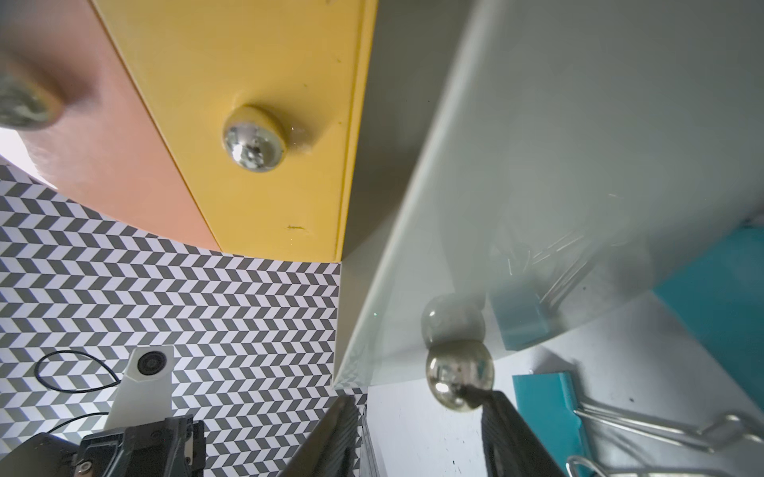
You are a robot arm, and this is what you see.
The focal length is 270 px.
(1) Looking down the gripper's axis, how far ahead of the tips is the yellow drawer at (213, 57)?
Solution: 2.6 centimeters
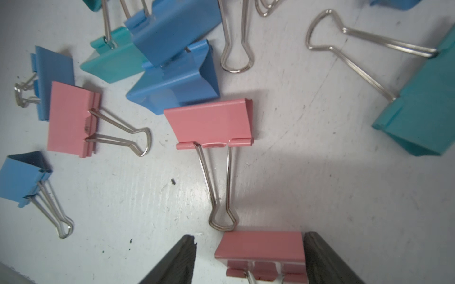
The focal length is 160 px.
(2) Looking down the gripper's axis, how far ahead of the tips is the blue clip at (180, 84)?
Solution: 2.7 centimeters
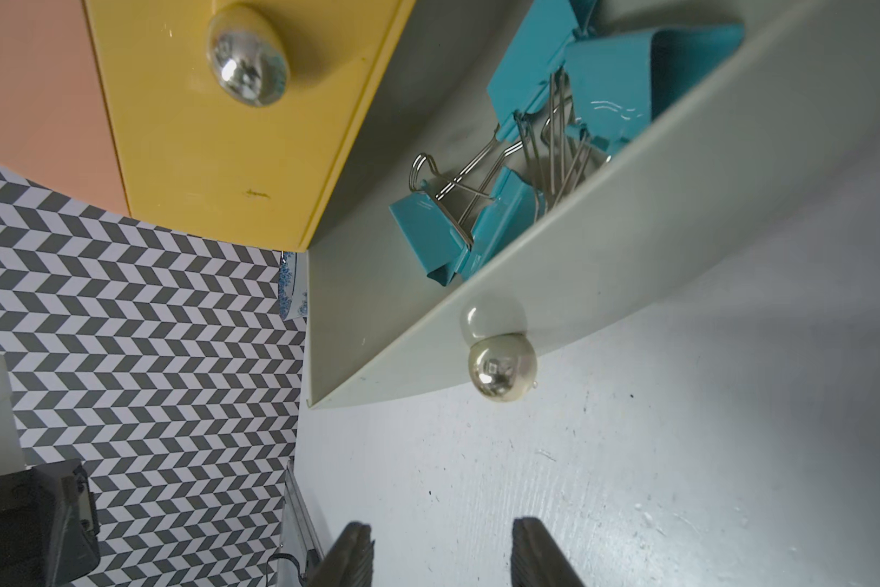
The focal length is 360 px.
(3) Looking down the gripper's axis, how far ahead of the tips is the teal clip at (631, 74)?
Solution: 4.0 centimeters
